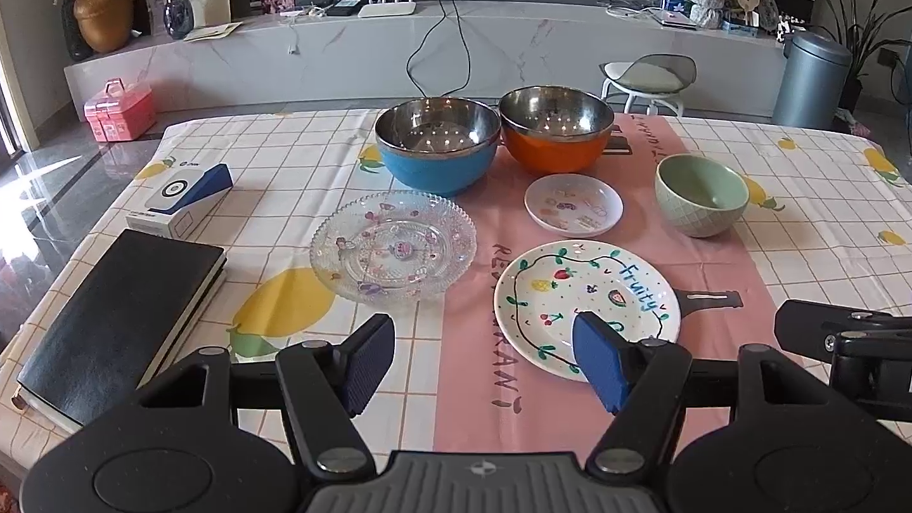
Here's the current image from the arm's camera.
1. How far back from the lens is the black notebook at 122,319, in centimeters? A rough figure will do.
30 cm
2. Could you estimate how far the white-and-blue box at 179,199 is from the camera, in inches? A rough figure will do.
17 in
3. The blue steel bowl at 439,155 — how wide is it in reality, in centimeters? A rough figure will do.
12 cm
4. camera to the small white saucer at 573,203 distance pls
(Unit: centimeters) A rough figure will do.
47 cm
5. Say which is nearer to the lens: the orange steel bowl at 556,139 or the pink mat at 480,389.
the pink mat
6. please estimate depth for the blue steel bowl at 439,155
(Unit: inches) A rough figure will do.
16 in
